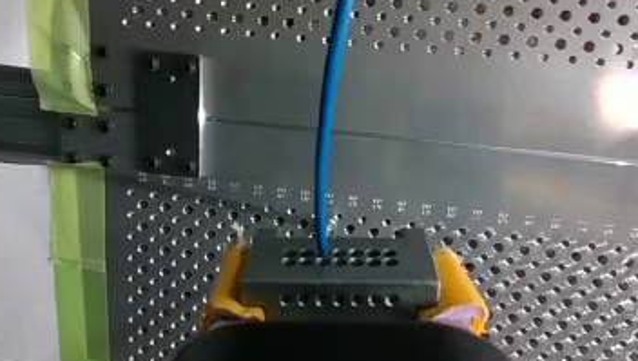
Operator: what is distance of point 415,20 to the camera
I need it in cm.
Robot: 40.5 centimeters
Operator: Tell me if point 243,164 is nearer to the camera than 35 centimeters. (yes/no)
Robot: no
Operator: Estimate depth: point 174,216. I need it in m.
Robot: 0.473 meters
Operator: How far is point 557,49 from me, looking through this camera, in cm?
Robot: 39.5 centimeters
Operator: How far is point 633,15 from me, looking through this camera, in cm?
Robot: 38.2 centimeters
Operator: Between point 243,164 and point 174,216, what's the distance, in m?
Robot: 0.079 meters
